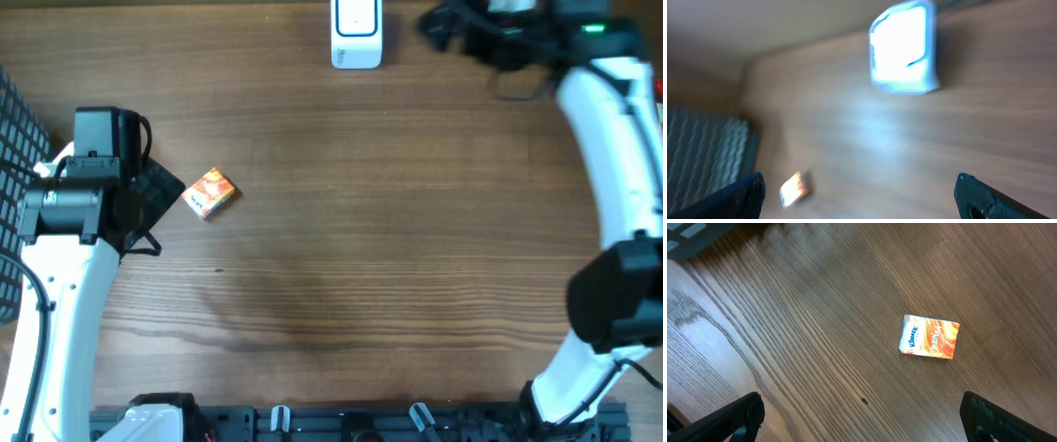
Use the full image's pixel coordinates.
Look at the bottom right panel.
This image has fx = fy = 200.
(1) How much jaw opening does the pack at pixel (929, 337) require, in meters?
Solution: 0.050
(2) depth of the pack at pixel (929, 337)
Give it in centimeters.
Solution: 26.6
